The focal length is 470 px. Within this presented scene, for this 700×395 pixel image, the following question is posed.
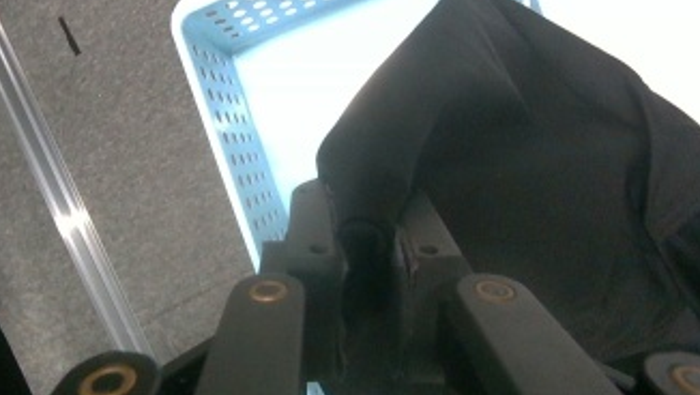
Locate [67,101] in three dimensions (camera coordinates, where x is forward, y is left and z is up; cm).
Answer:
(105.0, 67.4, 22.8)

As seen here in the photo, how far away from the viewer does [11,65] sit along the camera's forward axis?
1027 millimetres

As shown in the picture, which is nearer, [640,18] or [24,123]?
[640,18]

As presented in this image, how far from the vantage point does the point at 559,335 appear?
0.208 ft

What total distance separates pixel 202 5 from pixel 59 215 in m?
1.007

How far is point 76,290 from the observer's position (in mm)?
1082

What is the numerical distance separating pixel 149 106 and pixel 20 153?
1.117 ft

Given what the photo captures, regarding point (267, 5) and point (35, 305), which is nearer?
point (267, 5)

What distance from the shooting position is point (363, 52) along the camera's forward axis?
0.349 meters

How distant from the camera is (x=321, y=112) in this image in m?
0.356

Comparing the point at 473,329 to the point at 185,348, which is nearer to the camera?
the point at 473,329

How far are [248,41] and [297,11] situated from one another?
0.045 metres

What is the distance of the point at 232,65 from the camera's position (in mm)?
352

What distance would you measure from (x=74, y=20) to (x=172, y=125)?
1.125 feet

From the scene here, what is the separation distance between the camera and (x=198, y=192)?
106.2 cm

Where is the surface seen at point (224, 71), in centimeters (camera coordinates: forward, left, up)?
(32.9, 9.1, 9.1)

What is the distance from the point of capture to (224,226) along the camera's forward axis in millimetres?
1069

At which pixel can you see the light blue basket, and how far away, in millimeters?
(224, 93), 313 millimeters
